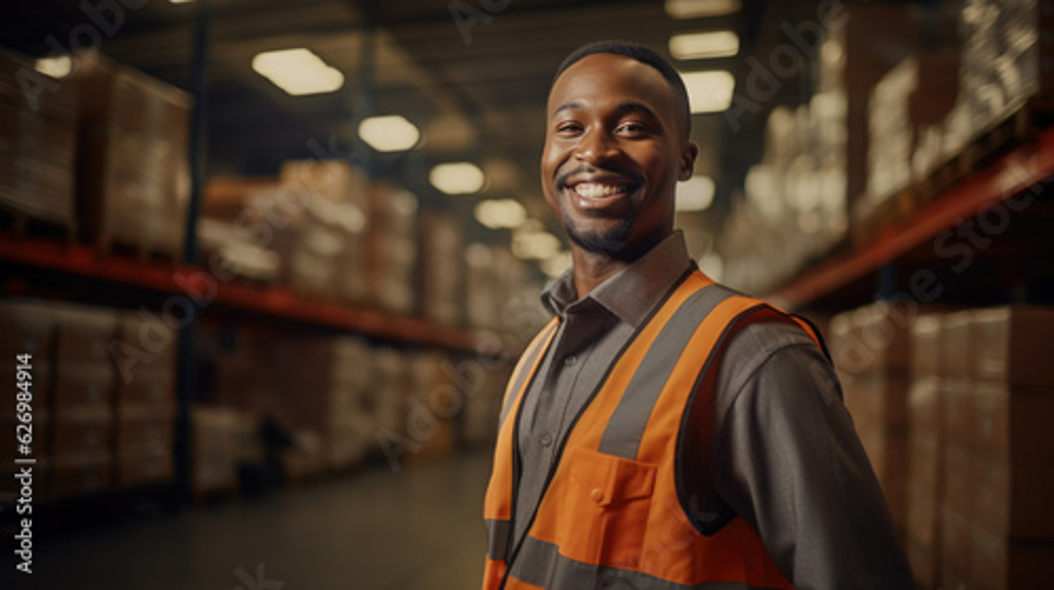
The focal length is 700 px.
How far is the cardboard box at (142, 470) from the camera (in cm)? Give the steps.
Edges: (118, 472), (172, 467)
Real span ≈ 35.4 cm
Span in pixels = √((172 − 118)² + (472 − 467)²) = 54 px
Distance = focal length × real span / span in pixels = 700 × 35.4 / 54 = 458.9 cm
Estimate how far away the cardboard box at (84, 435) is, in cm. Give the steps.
Edges: (53, 436), (109, 435)
Real span ≈ 32.5 cm
Span in pixels = √((109 − 53)² + (436 − 435)²) = 56 px
Distance = focal length × real span / span in pixels = 700 × 32.5 / 56 = 406.2 cm
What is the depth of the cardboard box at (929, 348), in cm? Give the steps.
Edges: (927, 313), (924, 376)
Real span ≈ 28.8 cm
Span in pixels = √((927 − 924)² + (376 − 313)²) = 63 px
Distance = focal length × real span / span in pixels = 700 × 28.8 / 63 = 320.0 cm
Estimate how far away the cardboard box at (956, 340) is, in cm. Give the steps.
Edges: (957, 311), (956, 378)
Real span ≈ 27.0 cm
Span in pixels = √((957 − 956)² + (378 − 311)²) = 67 px
Distance = focal length × real span / span in pixels = 700 × 27.0 / 67 = 282.1 cm
